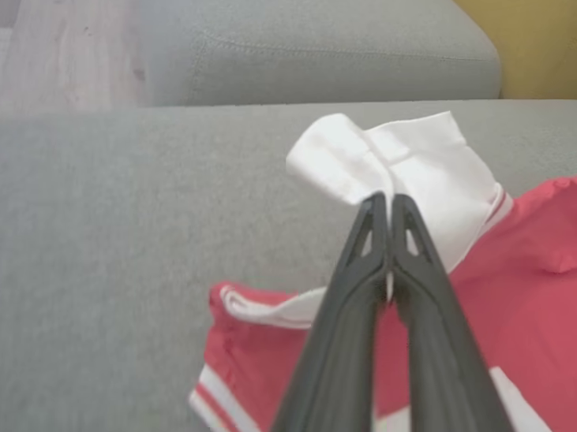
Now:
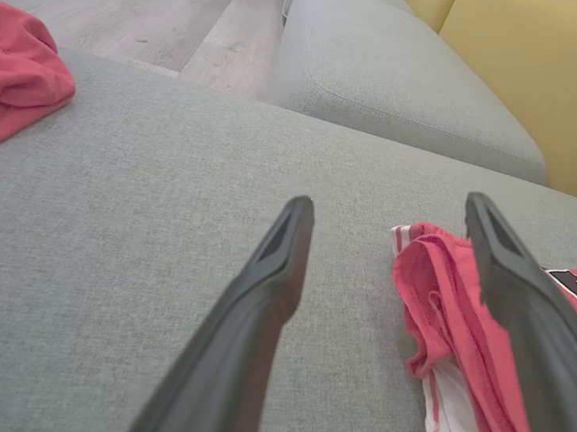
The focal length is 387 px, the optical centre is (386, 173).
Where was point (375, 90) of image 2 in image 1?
[283, 21]
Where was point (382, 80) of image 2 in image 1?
[288, 1]
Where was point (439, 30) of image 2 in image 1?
out of view
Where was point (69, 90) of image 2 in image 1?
out of view
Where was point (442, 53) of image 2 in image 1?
out of view
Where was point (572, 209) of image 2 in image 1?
[555, 133]
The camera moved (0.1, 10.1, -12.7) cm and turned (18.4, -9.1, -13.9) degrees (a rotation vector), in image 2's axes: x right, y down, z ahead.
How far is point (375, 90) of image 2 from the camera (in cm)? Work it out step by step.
Match in image 1: (283, 21)
Lens distortion: small
Without the rotation = (283, 21) rotated by (-18.4, 9.1, 13.9) degrees = (373, 142)
Shift in y = 142 − 90 = 52 px
Pixels from centre = 142 − 173 = -31 px
Depth = (focal length × move down − pixels from centre × move ahead) ÷ shift = (387 × 10.1 − (-31) × (-12.7)) ÷ 52 = (3908.7 − 393.7) ÷ 52 = 3515 ÷ 52 = 67.6 cm
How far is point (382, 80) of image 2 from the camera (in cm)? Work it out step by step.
Match in image 1: (288, 1)
Lens distortion: small
Without the rotation = (288, 1) rotated by (-18.4, 9.1, 13.9) degrees = (382, 127)
Shift in y = 127 − 80 = 47 px
Pixels from centre = 127 − 173 = -46 px
Depth = (focal length × move down − pixels from centre × move ahead) ÷ shift = (387 × 10.1 − (-46) × (-12.7)) ÷ 47 = (3908.7 − 584.2) ÷ 47 = 3324.5 ÷ 47 = 70.7 cm
